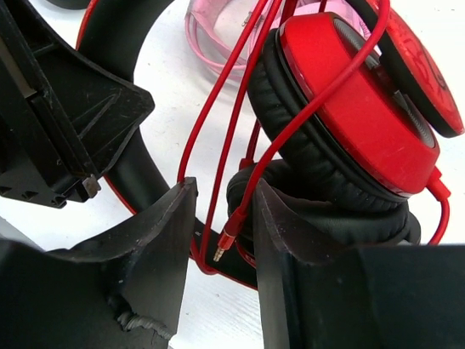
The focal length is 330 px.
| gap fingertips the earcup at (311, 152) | 51 millimeters |
